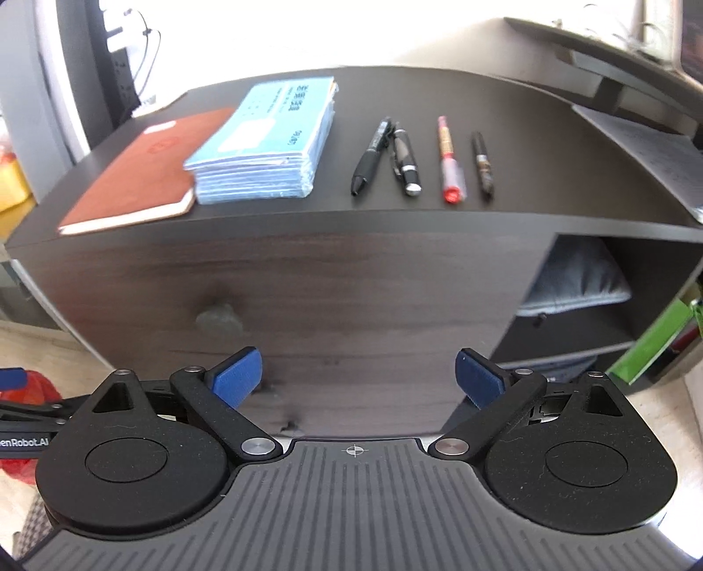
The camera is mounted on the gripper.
what is distance of the surface at x=369, y=158 to the camera
(in inches)
=> 8.9 inches
Quick one: depth of the point @ x=549, y=167 (inches)?
=> 9.6 inches
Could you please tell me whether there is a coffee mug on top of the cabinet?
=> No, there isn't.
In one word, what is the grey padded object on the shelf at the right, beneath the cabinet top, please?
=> Cushion
Estimate how far the point @ x=549, y=167 lies from the surface at x=380, y=147 in the physical scene. (in inches)
=> 6.0 inches
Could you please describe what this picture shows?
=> A robot gripper with two open jaws faces a dark wooden cabinet that has stationery, including pens and books, laid out on its top.
